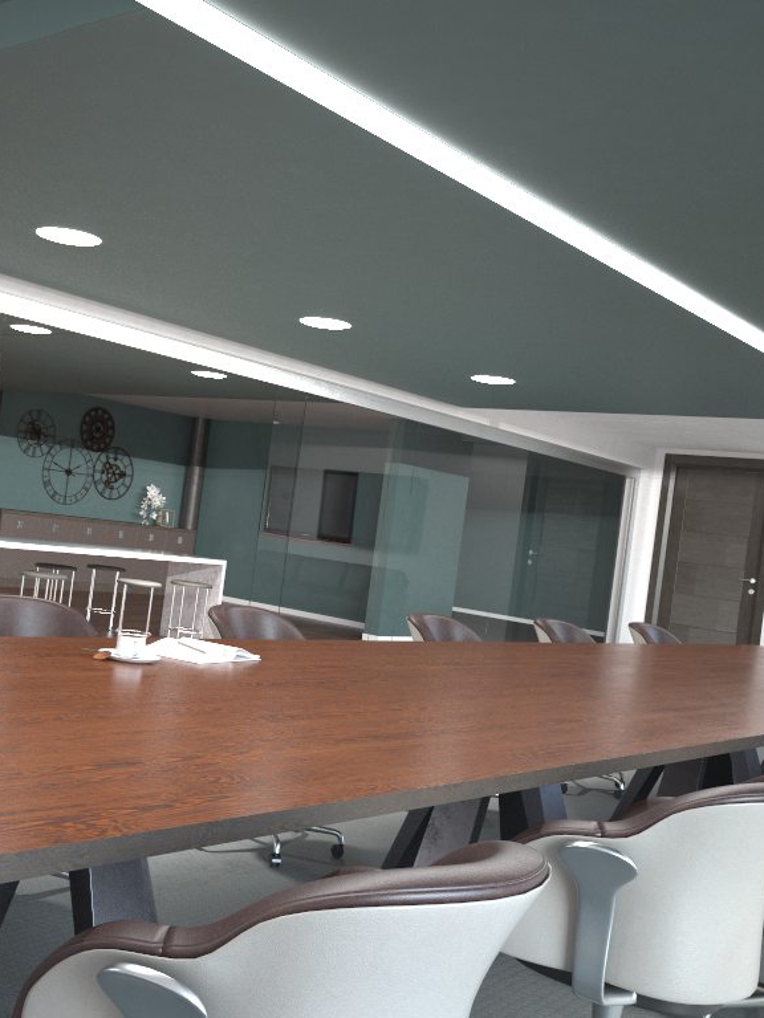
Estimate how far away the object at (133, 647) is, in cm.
272.2
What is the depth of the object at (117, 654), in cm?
268.7
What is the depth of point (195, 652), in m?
2.956
